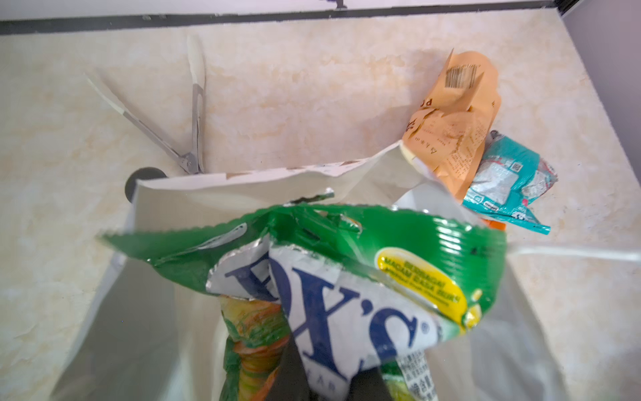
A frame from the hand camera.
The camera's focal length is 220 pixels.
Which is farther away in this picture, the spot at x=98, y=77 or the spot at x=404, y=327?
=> The spot at x=98, y=77.
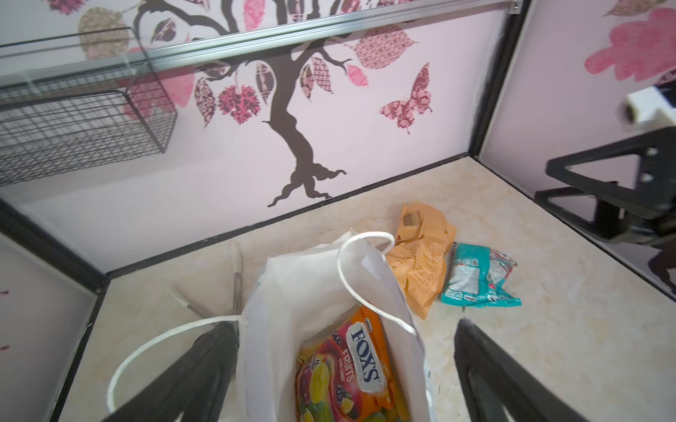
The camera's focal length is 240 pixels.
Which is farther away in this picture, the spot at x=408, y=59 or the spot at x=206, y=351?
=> The spot at x=408, y=59.
